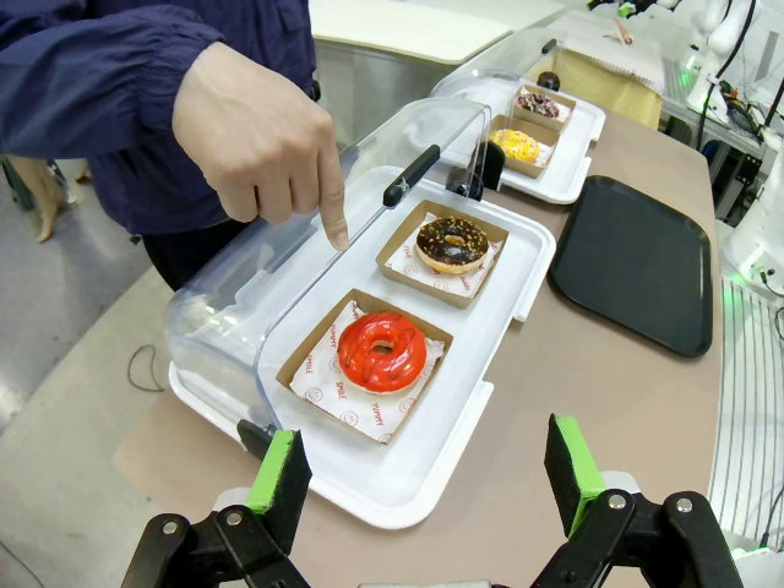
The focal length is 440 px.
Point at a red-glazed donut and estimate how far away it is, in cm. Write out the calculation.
Location: (380, 370)
Edges: (338, 352), (425, 352)
Span in pixels = 425 − 338 = 87 px
Actual span ≈ 8.9 cm
Depth = focal length × actual span / span in pixels = 440 × 8.9 / 87 = 45.0 cm
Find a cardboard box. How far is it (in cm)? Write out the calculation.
Location: (496, 233)
Edges: (394, 232), (492, 272)
Span in pixels = √((492 − 394)² + (272 − 232)²) = 106 px
Actual span ≈ 13.8 cm
Depth = focal length × actual span / span in pixels = 440 × 13.8 / 106 = 57.3 cm
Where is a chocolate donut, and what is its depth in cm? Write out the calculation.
Location: (453, 245)
Edges: (420, 229), (482, 260)
Span in pixels = √((482 − 420)² + (260 − 229)²) = 69 px
Actual span ≈ 9.1 cm
Depth = focal length × actual span / span in pixels = 440 × 9.1 / 69 = 58.0 cm
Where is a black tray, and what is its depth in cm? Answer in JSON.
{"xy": [632, 257], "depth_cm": 61.8}
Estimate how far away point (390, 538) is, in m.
0.369
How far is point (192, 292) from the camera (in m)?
0.323
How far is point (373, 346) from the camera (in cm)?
46.5
